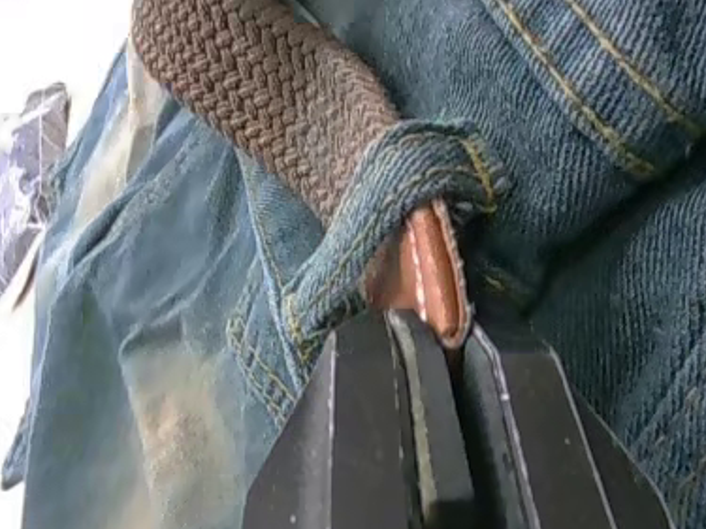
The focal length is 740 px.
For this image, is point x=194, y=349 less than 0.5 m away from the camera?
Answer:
Yes.
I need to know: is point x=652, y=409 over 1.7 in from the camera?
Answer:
Yes.
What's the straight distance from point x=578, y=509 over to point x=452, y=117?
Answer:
69 mm or so.
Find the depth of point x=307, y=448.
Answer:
64 mm.
